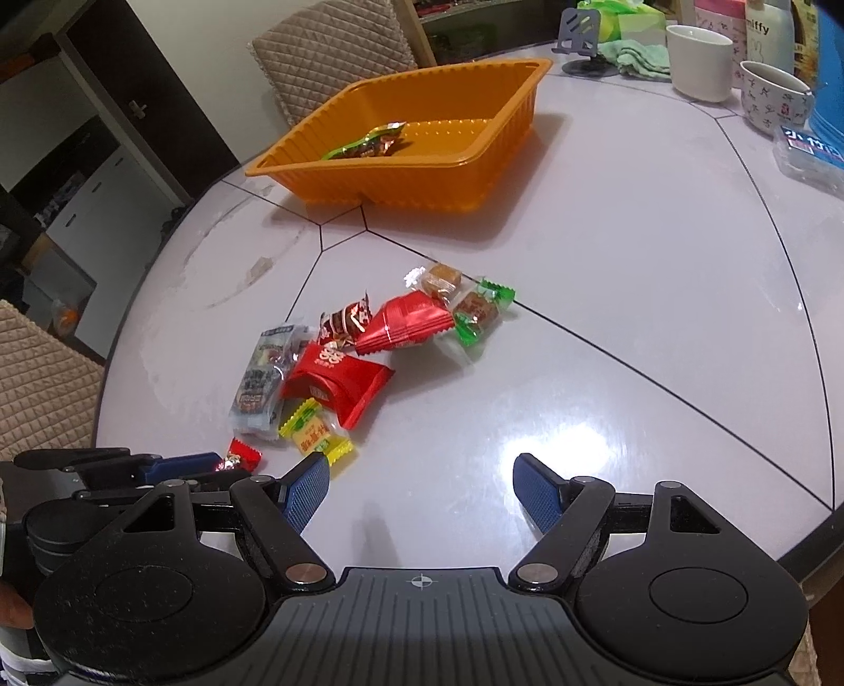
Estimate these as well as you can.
Which is the more faraway one, the orange tray @ (467, 115) or the red snack packet @ (344, 382)?
orange tray
Longest visible extent of the red candy wrapper @ (411, 317)? In centimetres, please. No need to be exact.
5
What's the depth to the red candy wrapper @ (411, 317)? In centimetres, please. No need to be exact.
20
Say how far the red candy wrapper @ (411, 317) is from the orange tray @ (467, 115). In centimetres, please. No need to be exact.
31
